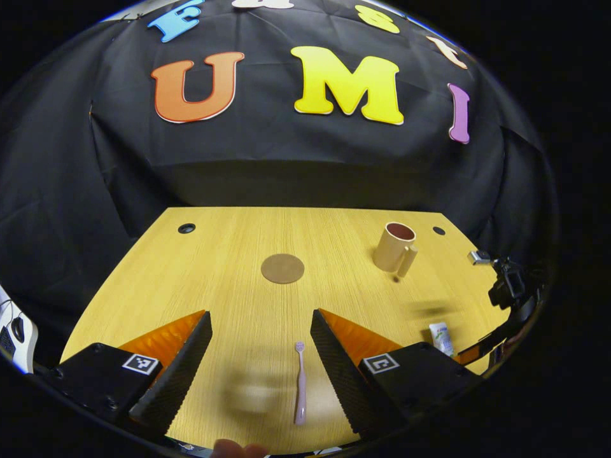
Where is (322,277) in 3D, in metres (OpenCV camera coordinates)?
(0.032, 0.097, 0.352)

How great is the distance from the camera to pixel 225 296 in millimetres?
286

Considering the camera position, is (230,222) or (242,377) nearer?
(242,377)

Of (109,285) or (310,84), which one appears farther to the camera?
(310,84)

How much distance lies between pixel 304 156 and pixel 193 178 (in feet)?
0.965

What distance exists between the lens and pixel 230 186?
48.9cm

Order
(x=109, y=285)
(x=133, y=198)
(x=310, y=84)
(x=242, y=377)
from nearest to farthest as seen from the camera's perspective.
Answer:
(x=242, y=377) → (x=109, y=285) → (x=310, y=84) → (x=133, y=198)

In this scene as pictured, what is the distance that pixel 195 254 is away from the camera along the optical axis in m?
0.356

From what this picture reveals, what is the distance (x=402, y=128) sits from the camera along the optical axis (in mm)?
453

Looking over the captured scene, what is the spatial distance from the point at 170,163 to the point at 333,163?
42.6 cm

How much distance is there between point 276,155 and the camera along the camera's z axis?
0.459 metres

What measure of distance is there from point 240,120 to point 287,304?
1.503 ft

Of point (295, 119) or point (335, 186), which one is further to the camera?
point (335, 186)

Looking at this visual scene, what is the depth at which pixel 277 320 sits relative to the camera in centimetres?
26.4

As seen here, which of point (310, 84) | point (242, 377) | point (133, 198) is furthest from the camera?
point (133, 198)

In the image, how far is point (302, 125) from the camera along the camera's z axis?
42.9cm

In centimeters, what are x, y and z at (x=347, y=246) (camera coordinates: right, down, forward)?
(9.3, 4.3, 44.0)

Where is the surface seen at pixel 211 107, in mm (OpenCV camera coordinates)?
(-210, -344, 369)

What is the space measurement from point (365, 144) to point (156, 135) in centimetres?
54.8

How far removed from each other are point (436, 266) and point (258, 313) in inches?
16.17

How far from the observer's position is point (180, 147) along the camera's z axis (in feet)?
1.312

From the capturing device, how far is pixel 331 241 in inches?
17.68

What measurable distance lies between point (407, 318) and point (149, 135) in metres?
0.738
